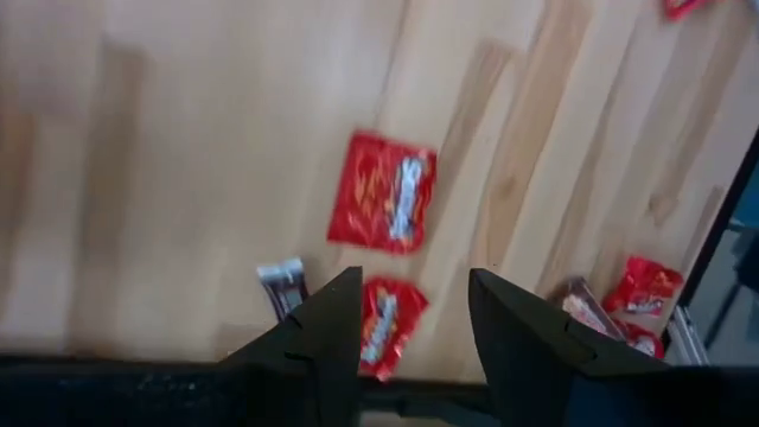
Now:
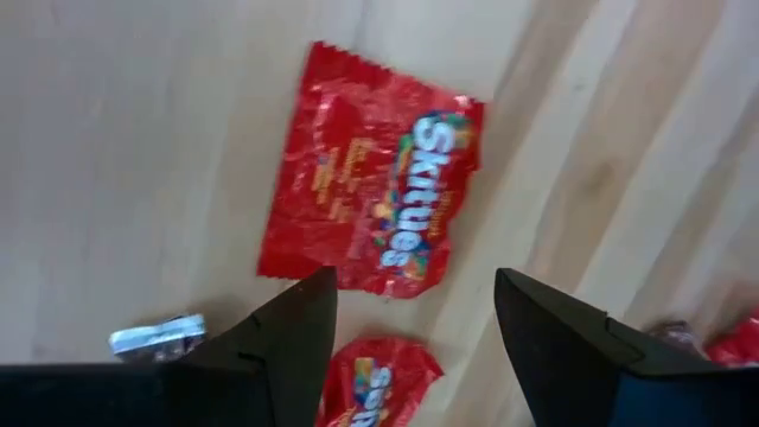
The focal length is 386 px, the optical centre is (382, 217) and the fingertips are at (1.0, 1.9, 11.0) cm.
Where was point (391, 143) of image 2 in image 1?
[391, 173]
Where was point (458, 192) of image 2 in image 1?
[427, 195]
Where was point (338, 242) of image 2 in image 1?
[367, 224]
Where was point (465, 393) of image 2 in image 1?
[444, 323]
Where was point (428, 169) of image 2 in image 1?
[410, 184]
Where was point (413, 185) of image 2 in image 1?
[403, 192]
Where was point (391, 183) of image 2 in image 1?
[392, 192]
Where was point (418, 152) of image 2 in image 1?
[404, 176]
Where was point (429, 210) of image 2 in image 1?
[412, 205]
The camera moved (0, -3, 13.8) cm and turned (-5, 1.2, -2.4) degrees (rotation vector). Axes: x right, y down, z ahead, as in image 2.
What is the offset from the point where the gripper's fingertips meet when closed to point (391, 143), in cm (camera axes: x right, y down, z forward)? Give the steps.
Match in image 1: (391, 173)
Lens distortion: small
Corrected for the turn = (391, 173) rotated by (5, -1.2, 2.4) degrees = (386, 139)
Parallax in x = 386 - 391 = -5 px, too small to triangulate
Depth ≈ 13.2 cm
Right of the camera = (x - centre x) · depth / focal length = (391 - 382) · 13.2 / 386 = 0.3 cm
Down from the camera = (y - centre y) · depth / focal length = (143 - 217) · 13.2 / 386 = -2.5 cm
Offset = (right, down, depth) - fingertips = (0.3, -2.5, 13.2) - (1.0, 1.9, 11.0) = (-0.7, -4.4, 2.2) cm
If I closed now, would that point be between the fingertips? no
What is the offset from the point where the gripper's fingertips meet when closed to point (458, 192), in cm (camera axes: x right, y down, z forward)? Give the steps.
Match in image 1: (427, 195)
Lens distortion: small
Corrected for the turn = (427, 195) rotated by (5, -1.2, 2.4) degrees = (421, 163)
Parallax in x = 421 - 458 = -37 px
Pixels from centre = 421 - 382 = 39 px
Depth = (focal length · move right - pixels from centre · move ahead) / parallax = (386 · 0 - 39 · 13.8) / (-37) = (0 - 538.2) / (-37) = -538.2 / (-37) = 14.5 cm
Right of the camera = (x - centre x) · depth / focal length = (458 - 382) · 14.5 / 386 = 2.9 cm
Down from the camera = (y - centre y) · depth / focal length = (192 - 217) · 14.5 / 386 = -0.9 cm
Offset = (right, down, depth) - fingertips = (2.9, -0.9, 14.5) - (1.0, 1.9, 11.0) = (1.9, -2.8, 3.5) cm
If I closed now, would that point be between the fingertips? no
